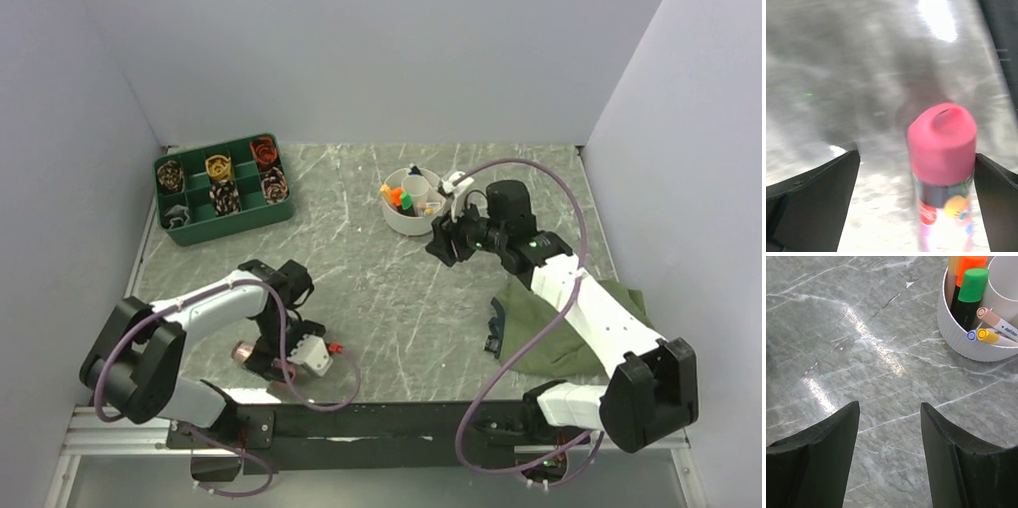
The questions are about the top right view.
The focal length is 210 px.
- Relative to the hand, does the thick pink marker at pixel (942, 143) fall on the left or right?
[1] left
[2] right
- 2
